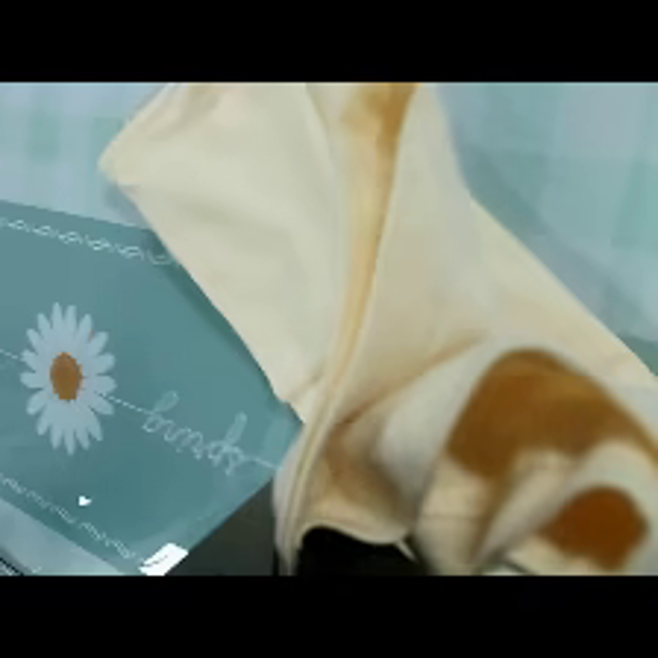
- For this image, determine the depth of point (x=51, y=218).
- Somewhere near 58.7cm.
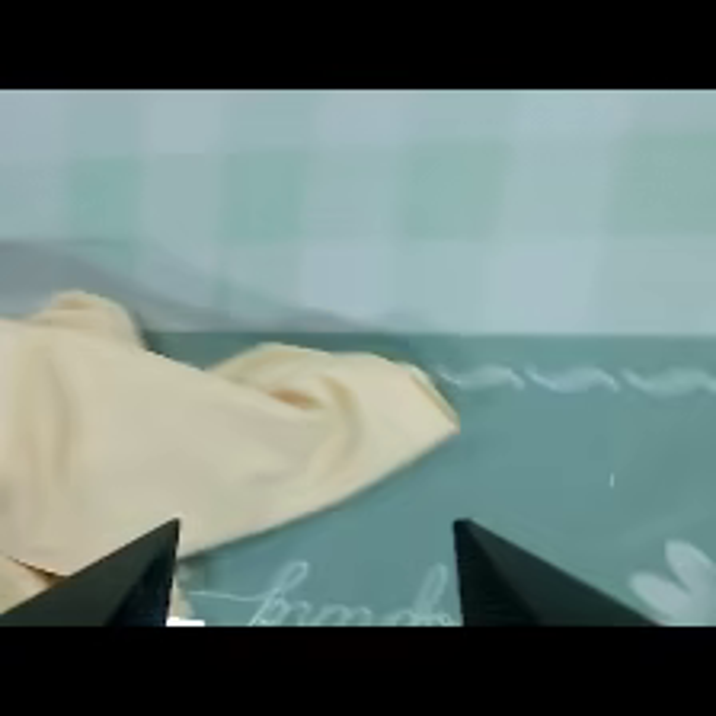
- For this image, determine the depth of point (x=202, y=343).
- Somewhere near 35.5cm.
